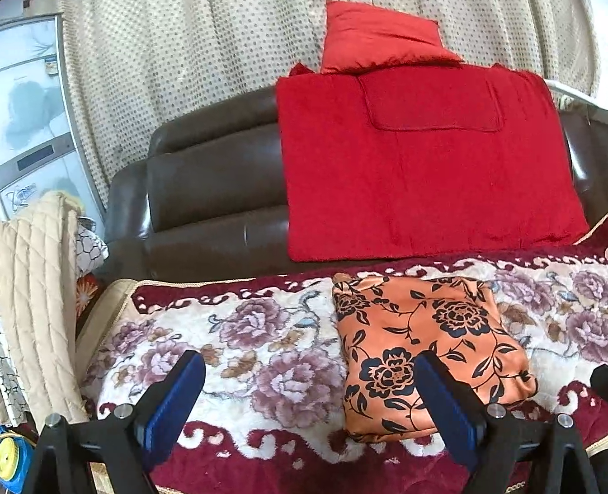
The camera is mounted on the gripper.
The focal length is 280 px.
Q1. Roughly how far is the point at (x=275, y=185) from the point at (x=481, y=374) in the actual scene (mm)? Reply in plain English.
A1. The distance from the point at (x=275, y=185) to the point at (x=481, y=374) is 603 mm.

Q2. Roughly how far is the point at (x=502, y=148) from the point at (x=244, y=436) in the actual scene (mm)? Reply in plain English.
A2. The distance from the point at (x=502, y=148) to the point at (x=244, y=436) is 838 mm.

Q3. Roughly how far is the point at (x=322, y=323) from the point at (x=270, y=262) in the actual scene (mm)? Reply in plain English.
A3. The distance from the point at (x=322, y=323) to the point at (x=270, y=262) is 262 mm.

